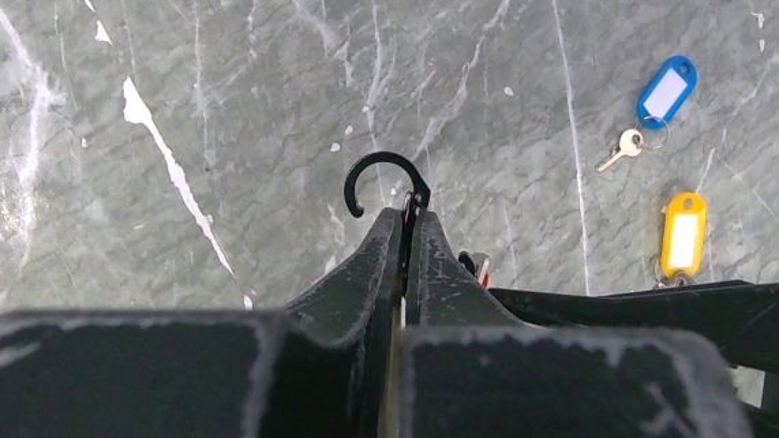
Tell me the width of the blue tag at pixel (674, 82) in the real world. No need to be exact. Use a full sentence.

Side to side, the width of the blue tag at pixel (674, 82) is about 0.02 metres.

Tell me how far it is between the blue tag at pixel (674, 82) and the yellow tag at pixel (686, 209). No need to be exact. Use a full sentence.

The blue tag at pixel (674, 82) and the yellow tag at pixel (686, 209) are 0.07 metres apart.

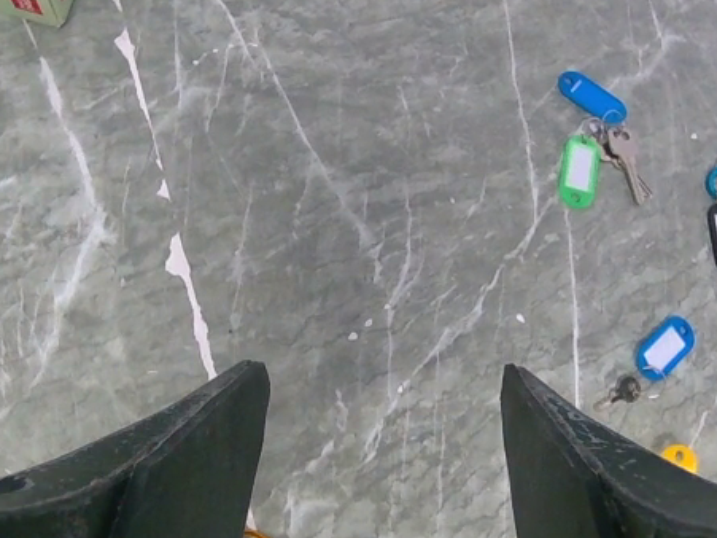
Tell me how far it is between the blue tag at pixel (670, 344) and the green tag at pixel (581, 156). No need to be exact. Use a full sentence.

The blue tag at pixel (670, 344) and the green tag at pixel (581, 156) are 0.12 metres apart.

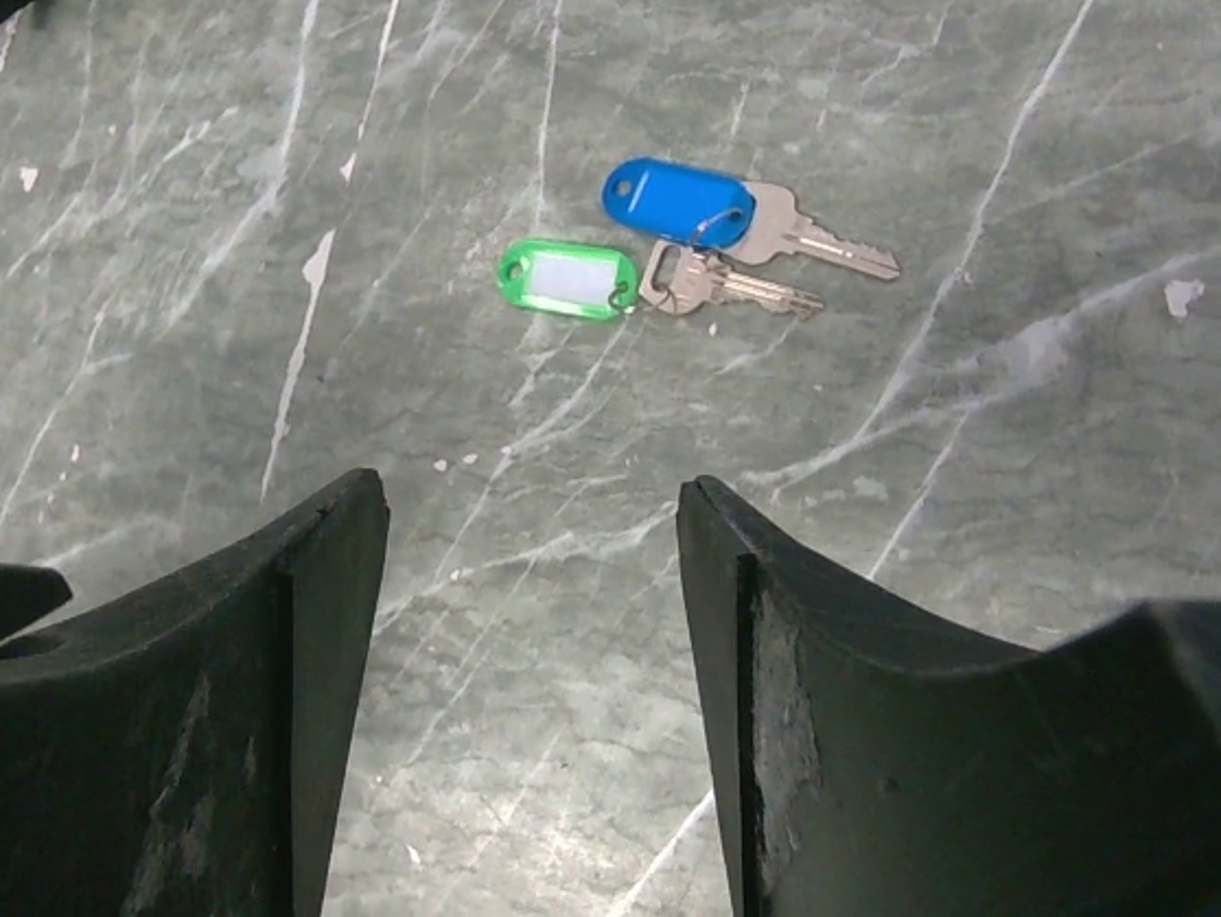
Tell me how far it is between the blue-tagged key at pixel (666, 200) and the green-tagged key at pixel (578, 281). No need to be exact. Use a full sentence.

The blue-tagged key at pixel (666, 200) and the green-tagged key at pixel (578, 281) are 0.04 metres apart.

